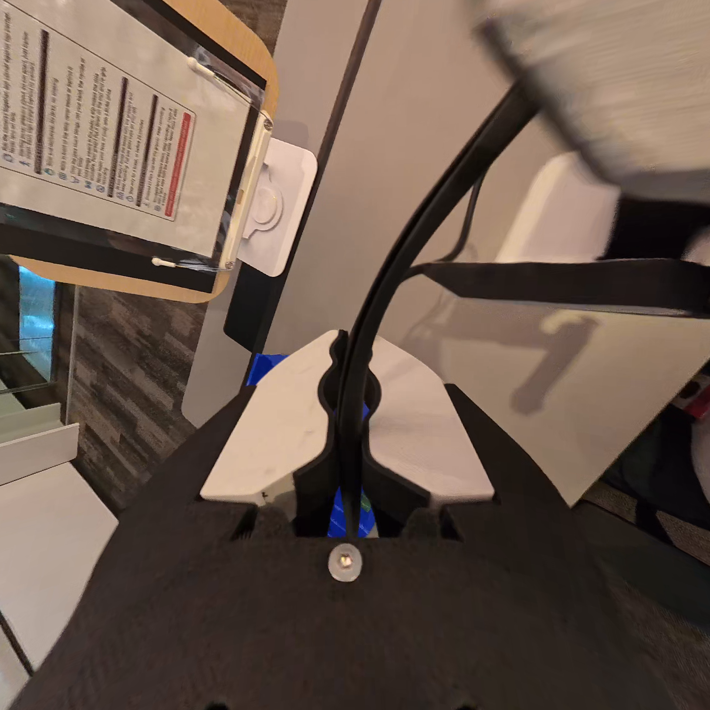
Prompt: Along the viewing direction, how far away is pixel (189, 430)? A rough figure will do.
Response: ~196 centimeters

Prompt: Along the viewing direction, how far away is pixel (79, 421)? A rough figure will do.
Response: ~267 centimeters

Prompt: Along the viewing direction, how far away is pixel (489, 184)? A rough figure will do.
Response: ~40 centimeters

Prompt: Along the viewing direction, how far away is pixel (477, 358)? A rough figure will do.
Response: ~44 centimeters

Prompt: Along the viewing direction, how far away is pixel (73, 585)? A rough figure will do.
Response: ~205 centimeters

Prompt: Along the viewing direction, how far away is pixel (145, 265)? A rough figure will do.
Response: ~40 centimeters

